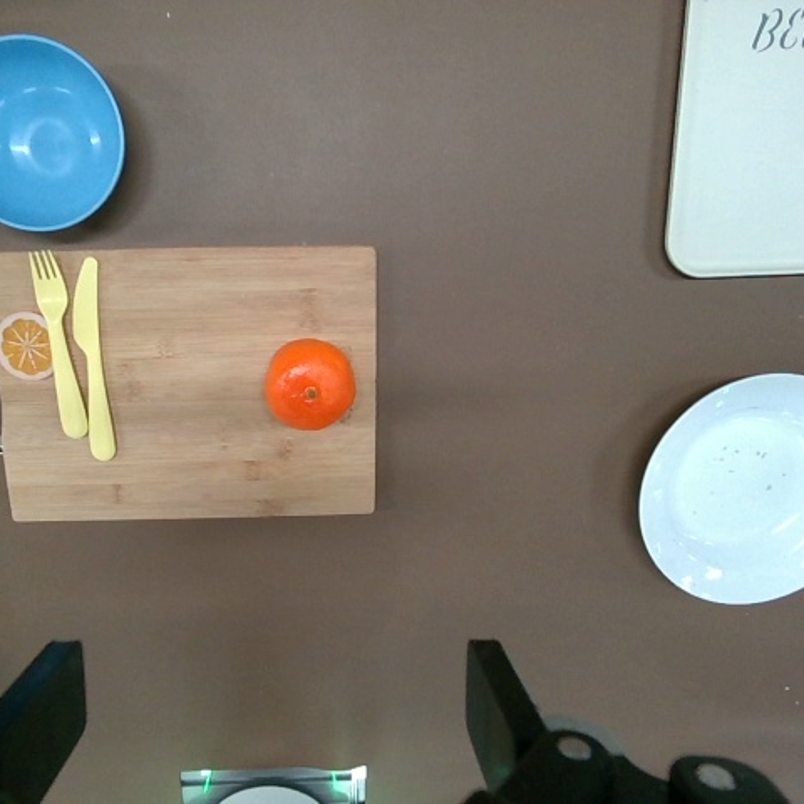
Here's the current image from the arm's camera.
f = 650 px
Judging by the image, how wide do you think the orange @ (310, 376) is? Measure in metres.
About 0.070 m
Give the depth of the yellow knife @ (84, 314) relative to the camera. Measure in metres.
About 0.536 m
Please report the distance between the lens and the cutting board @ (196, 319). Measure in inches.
About 21.4 in
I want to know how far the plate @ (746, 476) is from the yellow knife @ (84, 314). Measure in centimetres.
About 62.0 cm
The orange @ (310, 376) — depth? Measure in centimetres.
About 50.2 cm
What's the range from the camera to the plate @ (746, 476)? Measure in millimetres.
About 610 mm
